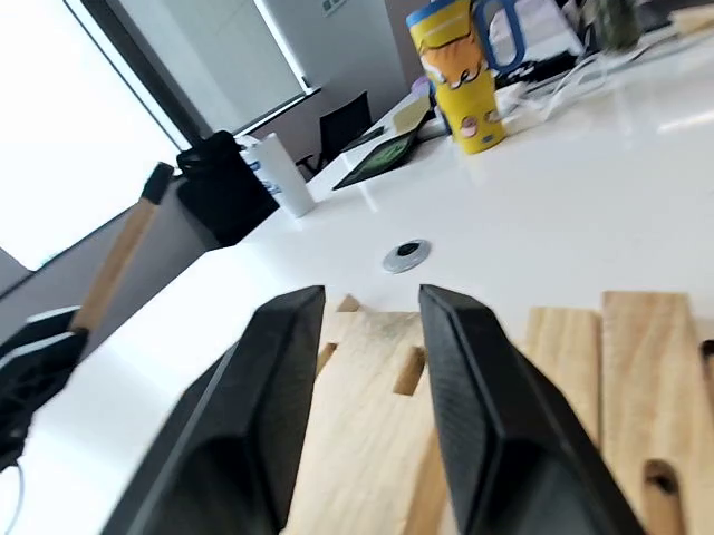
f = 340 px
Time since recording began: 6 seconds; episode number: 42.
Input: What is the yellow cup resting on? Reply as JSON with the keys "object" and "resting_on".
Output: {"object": "yellow cup", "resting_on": "white table"}
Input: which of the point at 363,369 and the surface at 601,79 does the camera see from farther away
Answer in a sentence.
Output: The more distant is the surface at 601,79.
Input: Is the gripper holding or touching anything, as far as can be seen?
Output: The gripper's fingers are open around the view of a slotted wooden piece, but it isn't clear whether they are touching it.
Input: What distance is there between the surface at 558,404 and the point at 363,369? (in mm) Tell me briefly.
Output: roughly 175 mm
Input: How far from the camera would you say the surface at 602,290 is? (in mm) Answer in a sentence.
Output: It's roughly 210 mm from the lens.
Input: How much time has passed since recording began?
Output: 6 seconds have passed since recording began.
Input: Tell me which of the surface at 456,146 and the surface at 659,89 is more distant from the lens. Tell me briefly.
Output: the surface at 456,146
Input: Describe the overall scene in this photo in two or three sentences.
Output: The photo is a tilted view over a white table in a room with a bright window. Light wooden pieces with slots lie in the foreground by two dark gripper fingers, and a yellow and blue cup and other items sit farther back. A black chair is visible in the background, and part of another dark device shows at the left edge.
